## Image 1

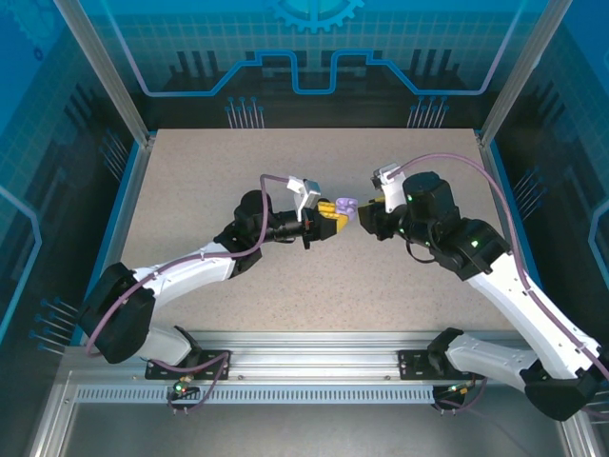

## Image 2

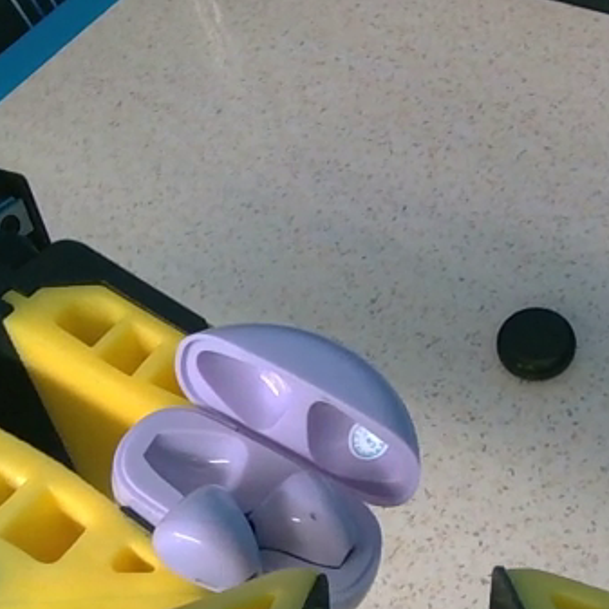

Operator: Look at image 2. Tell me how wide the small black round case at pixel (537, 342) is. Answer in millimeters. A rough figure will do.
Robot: around 48 mm
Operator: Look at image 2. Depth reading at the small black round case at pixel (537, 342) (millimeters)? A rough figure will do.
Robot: around 439 mm
